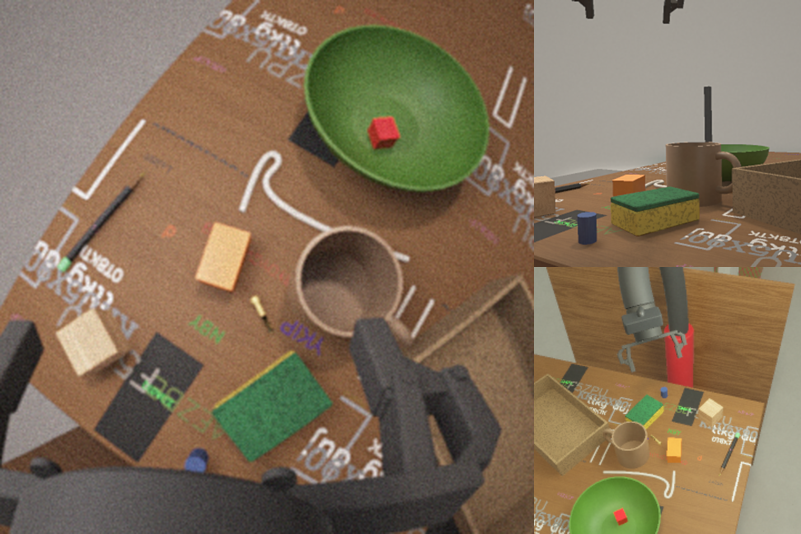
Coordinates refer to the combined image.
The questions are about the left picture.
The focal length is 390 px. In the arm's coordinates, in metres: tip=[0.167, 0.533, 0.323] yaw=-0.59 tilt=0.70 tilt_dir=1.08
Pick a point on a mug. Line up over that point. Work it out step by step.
Mug: pixel (347, 282)
Spot straight below the gripper: (237, 331)
Gap right in the picture: about 0.102 m
Gap up in the picture: about 0.043 m
Picture right, in the arm's axes = (cos(yaw), sin(yaw)) = (cos(-0.59), sin(-0.59)) = (0.831, -0.556)
Picture up, in the arm's axes = (-sin(yaw), cos(yaw)) = (0.556, 0.831)
Move = gap right * picture right + gap up * picture up = 0.102 * (0.831, -0.556) + 0.043 * (0.556, 0.831) = (0.109, -0.021) m
Goal = tip + move = (0.167, 0.533) + (0.109, -0.021) = (0.276, 0.512) m
Distance to move = sqrt(0.109^2 + (-0.021)^2) = 0.111 m
Already lined up (within 0.02 m)? 0.111 >= 0.02, so no
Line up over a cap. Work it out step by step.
Cap: pixel (197, 459)
Spot straight below the gripper: (237, 331)
Gap right in the picture: about -0.034 m
Gap up in the picture: about -0.113 m
Picture right, in the arm's axes = (cos(yaw), sin(yaw)) = (cos(-0.59), sin(-0.59)) = (0.831, -0.556)
Picture up, in the arm's axes = (-sin(yaw), cos(yaw)) = (0.556, 0.831)
Move = gap right * picture right + gap up * picture up = -0.034 * (0.831, -0.556) + (-0.113) * (0.556, 0.831) = (-0.091, -0.075) m
Goal = tip + move = (0.167, 0.533) + (-0.091, -0.075) = (0.076, 0.458) m
Distance to move = sqrt((-0.091)^2 + (-0.075)^2) = 0.118 m
Already lined up (within 0.02 m)? 0.118 >= 0.02, so no
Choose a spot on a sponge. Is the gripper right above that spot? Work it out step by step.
Sponge: pixel (271, 406)
Spot straight below the gripper: (237, 331)
Gap right in the picture: about 0.030 m
Gap up in the picture: about -0.063 m
Picture right, in the arm's axes = (cos(yaw), sin(yaw)) = (cos(-0.59), sin(-0.59)) = (0.831, -0.556)
Picture up, in the arm's axes = (-sin(yaw), cos(yaw)) = (0.556, 0.831)
Move = gap right * picture right + gap up * picture up = 0.030 * (0.831, -0.556) + (-0.063) * (0.556, 0.831) = (-0.010, -0.069) m
Goal = tip + move = (0.167, 0.533) + (-0.010, -0.069) = (0.157, 0.464) m
Distance to move = sqrt((-0.010)^2 + (-0.069)^2) = 0.070 m
Lined up (within 0.02 m)? 0.070 >= 0.02, so no
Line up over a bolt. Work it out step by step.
Bolt: pixel (262, 313)
Spot straight below the gripper: (237, 331)
Gap right in the picture: about 0.023 m
Gap up in the picture: about 0.016 m
Picture right, in the arm's axes = (cos(yaw), sin(yaw)) = (cos(-0.59), sin(-0.59)) = (0.831, -0.556)
Picture up, in the arm's axes = (-sin(yaw), cos(yaw)) = (0.556, 0.831)
Move = gap right * picture right + gap up * picture up = 0.023 * (0.831, -0.556) + 0.016 * (0.556, 0.831) = (0.028, 0.001) m
Goal = tip + move = (0.167, 0.533) + (0.028, 0.001) = (0.195, 0.534) m
Distance to move = sqrt(0.028^2 + 0.001^2) = 0.028 m
Already lined up (within 0.02 m)? 0.028 >= 0.02, so no
